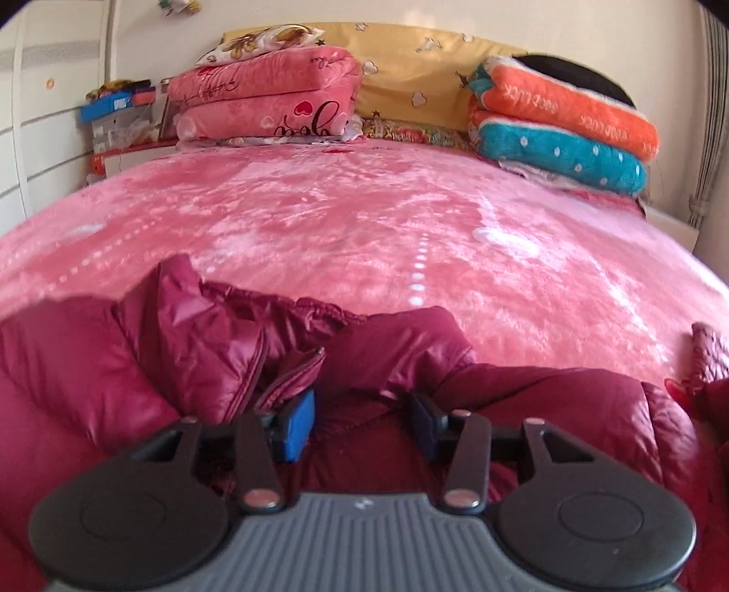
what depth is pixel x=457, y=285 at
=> Its depth is about 25.1 centimetres.
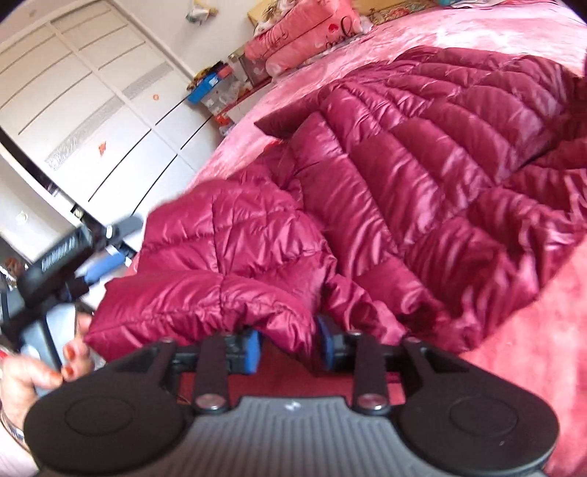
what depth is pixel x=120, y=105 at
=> Its depth is about 139.0 centimetres.
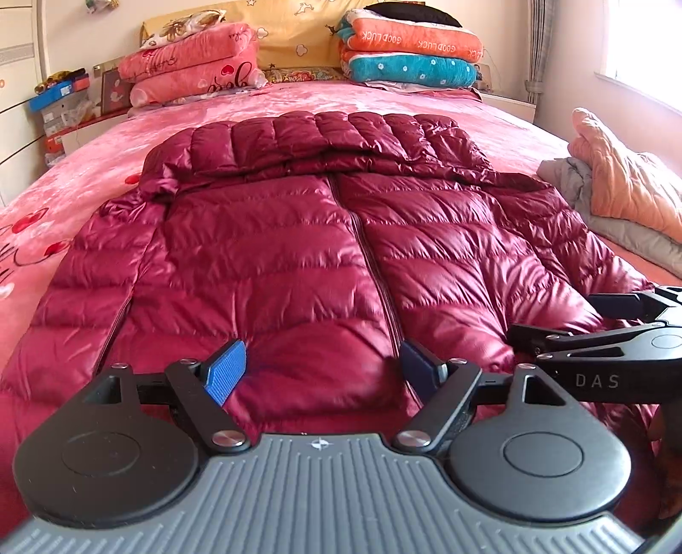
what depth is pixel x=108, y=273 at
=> Its depth is about 18.1 centimetres.
